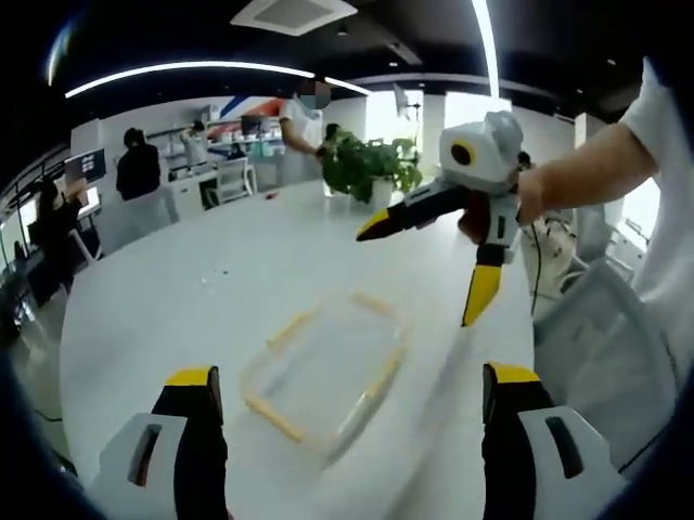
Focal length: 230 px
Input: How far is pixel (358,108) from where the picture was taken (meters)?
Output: Around 5.113 meters.
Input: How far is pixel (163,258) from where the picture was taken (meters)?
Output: Around 0.482 meters.
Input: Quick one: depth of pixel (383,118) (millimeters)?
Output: Its depth is about 4940 millimeters.
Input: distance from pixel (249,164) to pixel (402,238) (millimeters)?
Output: roughly 2623 millimeters
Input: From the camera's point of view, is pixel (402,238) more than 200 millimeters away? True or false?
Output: True
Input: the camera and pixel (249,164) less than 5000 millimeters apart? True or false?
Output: True
